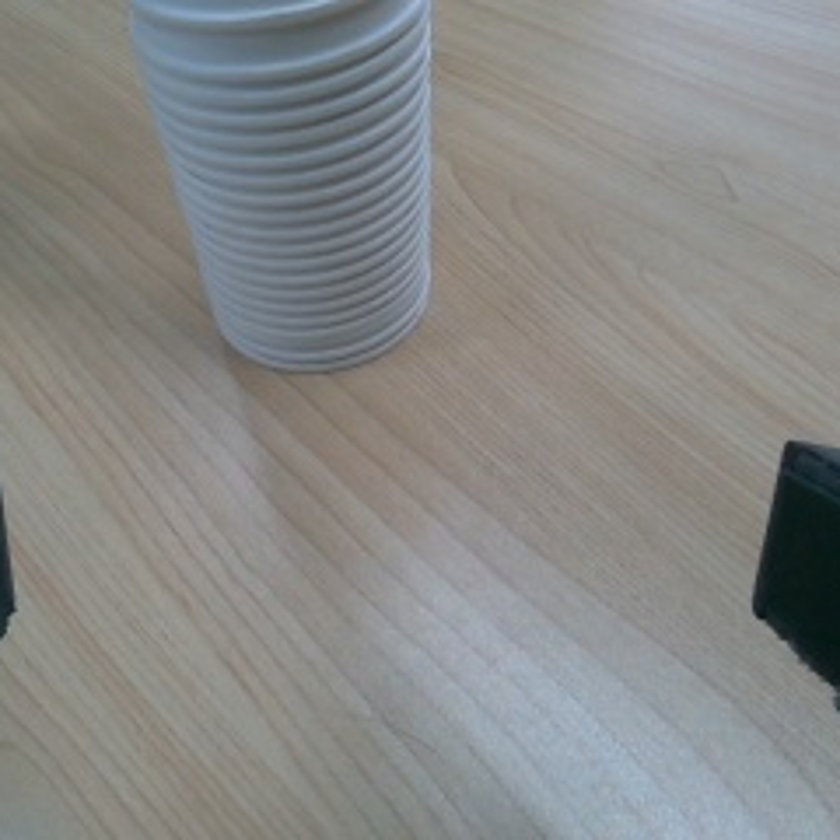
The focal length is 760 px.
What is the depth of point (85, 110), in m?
0.352
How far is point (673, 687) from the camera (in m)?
0.168
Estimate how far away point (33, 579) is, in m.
0.205
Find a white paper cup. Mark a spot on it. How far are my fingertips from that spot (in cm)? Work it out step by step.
Where the fingertips would meet: pixel (373, 463), depth ≈ 11.2 cm
White paper cup: pixel (285, 78), depth ≈ 16.0 cm
Forward = object depth − fingertip depth = 16.0 − 11.2 = 4.8 cm
Right of the fingertips ≈ -1.5 cm
Down from the fingertips ≈ -7.8 cm
Distance = √(forward² + right² + down²) = √(4.8² + (-1.5)² + (-7.8)²) = 9.3 cm
